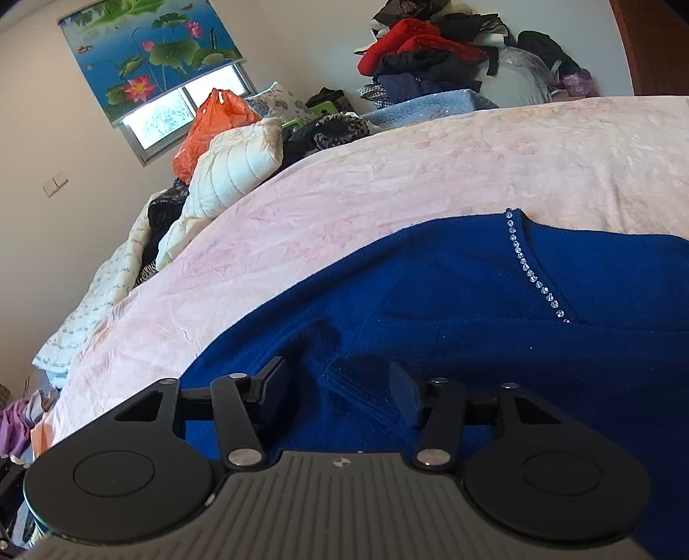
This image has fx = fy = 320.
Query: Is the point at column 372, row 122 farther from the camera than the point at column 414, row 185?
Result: yes
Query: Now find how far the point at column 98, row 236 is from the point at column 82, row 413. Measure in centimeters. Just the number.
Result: 174.8
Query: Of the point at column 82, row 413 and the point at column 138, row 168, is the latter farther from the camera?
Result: yes
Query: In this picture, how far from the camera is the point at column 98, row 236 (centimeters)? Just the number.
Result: 158.8
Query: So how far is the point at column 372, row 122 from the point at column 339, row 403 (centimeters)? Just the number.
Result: 92.6
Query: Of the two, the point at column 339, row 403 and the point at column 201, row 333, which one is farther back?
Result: point at column 201, row 333
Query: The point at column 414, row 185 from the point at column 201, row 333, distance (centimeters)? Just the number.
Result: 33.5
